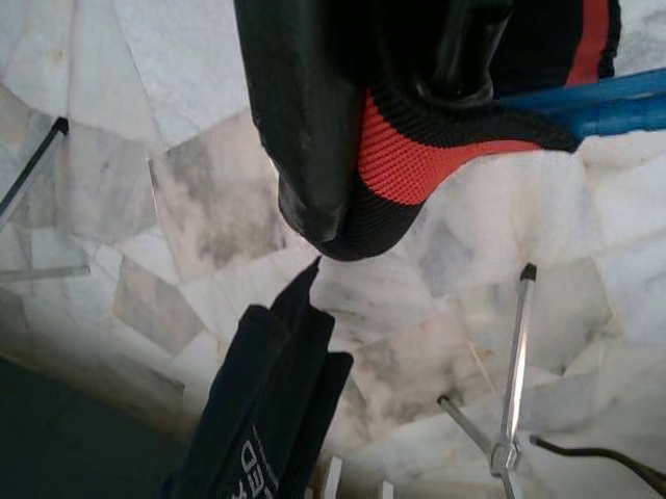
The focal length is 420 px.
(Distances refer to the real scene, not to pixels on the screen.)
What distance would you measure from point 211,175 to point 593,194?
2.773ft

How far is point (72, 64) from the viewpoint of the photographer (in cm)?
93.8

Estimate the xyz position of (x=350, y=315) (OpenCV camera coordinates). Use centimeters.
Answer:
(3.7, 16.0, 97.4)

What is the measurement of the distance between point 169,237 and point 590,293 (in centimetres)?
95.7

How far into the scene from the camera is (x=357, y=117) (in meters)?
0.063

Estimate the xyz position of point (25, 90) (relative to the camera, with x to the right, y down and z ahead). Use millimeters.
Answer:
(-725, -365, 993)

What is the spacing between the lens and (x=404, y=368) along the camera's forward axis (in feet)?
3.143

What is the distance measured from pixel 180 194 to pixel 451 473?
2.880ft

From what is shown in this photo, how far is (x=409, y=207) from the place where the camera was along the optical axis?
7.0 cm

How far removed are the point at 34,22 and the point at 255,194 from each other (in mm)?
582

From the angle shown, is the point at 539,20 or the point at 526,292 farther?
the point at 526,292

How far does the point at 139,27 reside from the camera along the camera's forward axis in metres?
0.848

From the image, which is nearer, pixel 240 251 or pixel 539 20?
pixel 539 20

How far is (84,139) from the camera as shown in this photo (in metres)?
1.000

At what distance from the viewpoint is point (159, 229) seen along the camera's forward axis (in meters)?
0.958

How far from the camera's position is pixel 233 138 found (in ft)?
3.213

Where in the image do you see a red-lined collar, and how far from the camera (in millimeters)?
(401, 156), 63 millimeters
